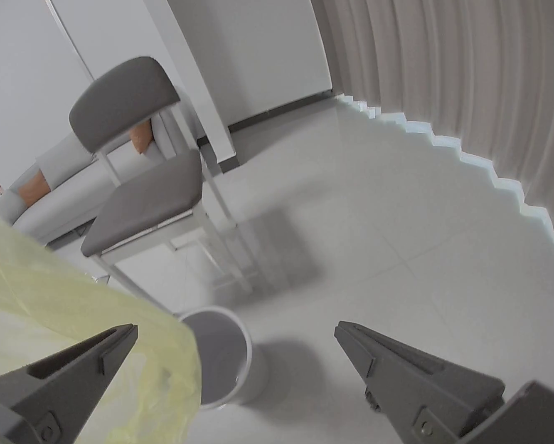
how far is it the point at (92, 162) to the point at (368, 95)
Report lengths in centimeters. Leave out the unit.
Answer:
234.6
Find the real distance, not the image one, between the point at (283, 301) and the point at (279, 155). Report lengths in centimeters. Leave out the unit.
Answer:
97.9
I want to know how far the point at (368, 95) is from the camera. Report lengths in centimeters. Leave out the unit.
Answer:
145.0
What is the direct line distance between the point at (221, 374) and the point at (235, 415) in centimeters? Leave out the unit.
Answer:
12.6
